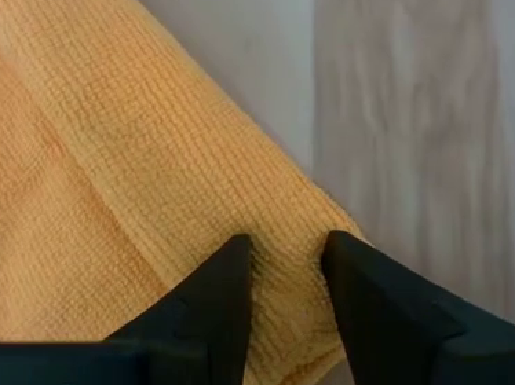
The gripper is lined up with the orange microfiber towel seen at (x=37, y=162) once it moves 6.3 cm left and 2.0 cm up.
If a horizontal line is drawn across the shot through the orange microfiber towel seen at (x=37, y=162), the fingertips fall below it.
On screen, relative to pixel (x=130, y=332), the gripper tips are higher.
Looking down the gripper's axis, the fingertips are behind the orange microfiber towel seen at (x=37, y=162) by 1.1 cm.
